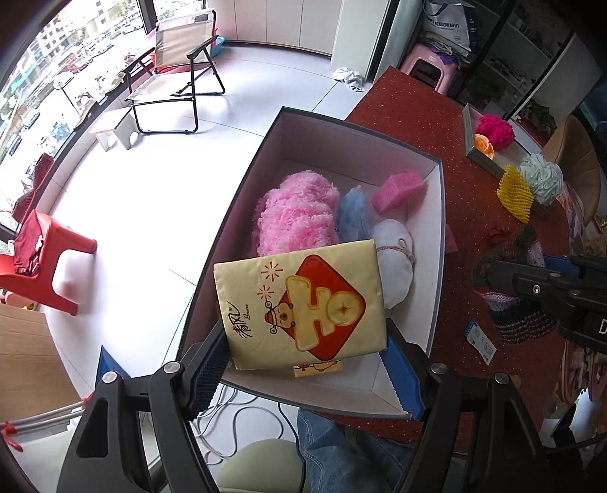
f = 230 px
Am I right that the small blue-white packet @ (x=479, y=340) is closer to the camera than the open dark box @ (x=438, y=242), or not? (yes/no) No
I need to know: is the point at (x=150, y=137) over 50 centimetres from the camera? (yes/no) Yes
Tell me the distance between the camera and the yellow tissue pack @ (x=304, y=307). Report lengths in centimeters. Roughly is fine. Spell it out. Nine centimetres
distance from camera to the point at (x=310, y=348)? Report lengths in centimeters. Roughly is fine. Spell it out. Nine centimetres
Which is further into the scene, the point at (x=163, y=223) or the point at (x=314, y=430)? The point at (x=163, y=223)
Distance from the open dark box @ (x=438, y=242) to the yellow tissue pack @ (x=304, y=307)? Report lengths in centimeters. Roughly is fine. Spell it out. Seventeen centimetres
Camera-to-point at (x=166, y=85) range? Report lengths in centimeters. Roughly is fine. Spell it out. Seventy-five centimetres
